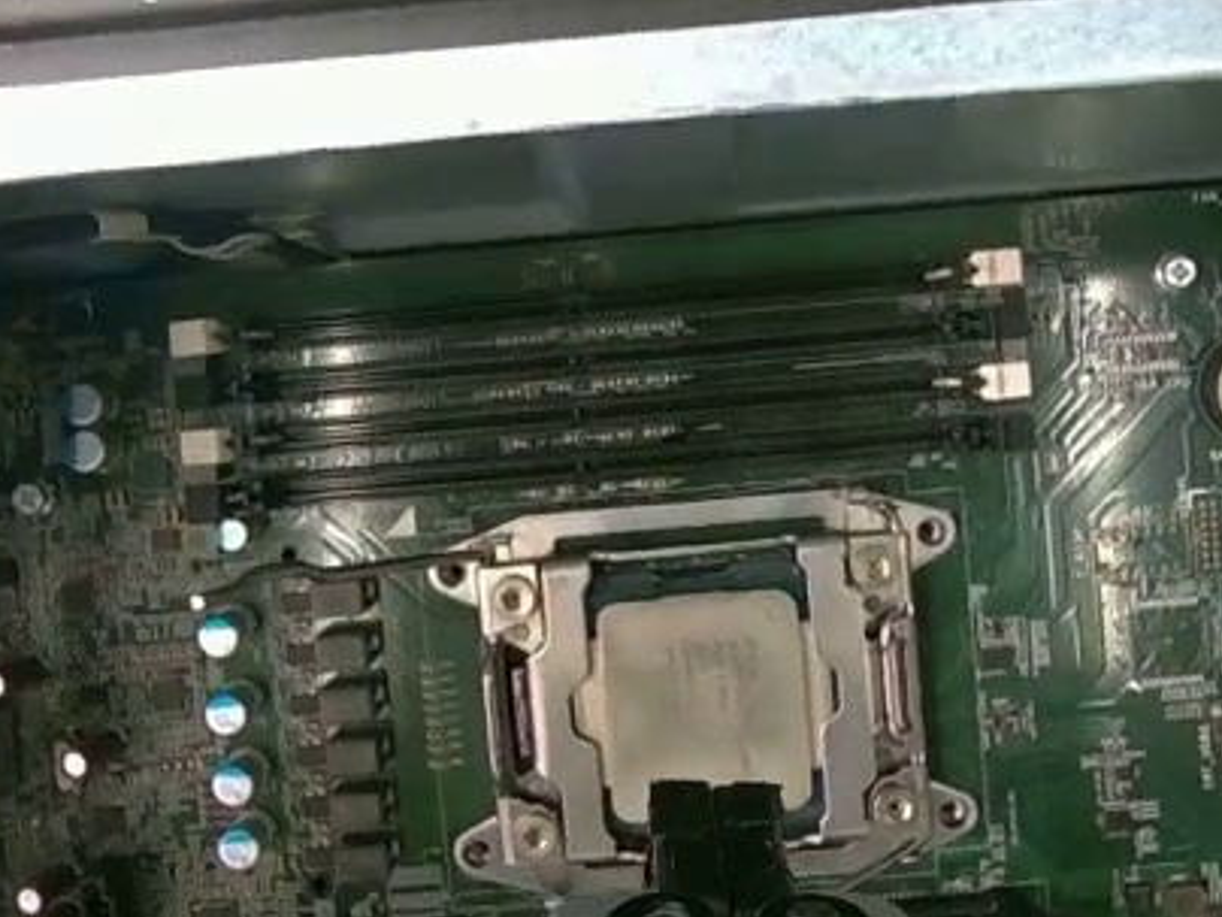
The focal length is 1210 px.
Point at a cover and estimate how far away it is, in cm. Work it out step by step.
Location: (527, 682)
Opposite edges: (484, 720), (920, 678)
Size in pixels = sqrt((920 - 484)^2 + (720 - 678)^2) = 438 px
Real size: about 8.4 cm
Depth = focal length * real size / size in pixels = 1210 * 8.4 / 438 = 23.2 cm
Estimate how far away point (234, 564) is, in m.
0.236
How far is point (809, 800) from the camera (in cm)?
22.8
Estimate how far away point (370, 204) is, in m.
0.211
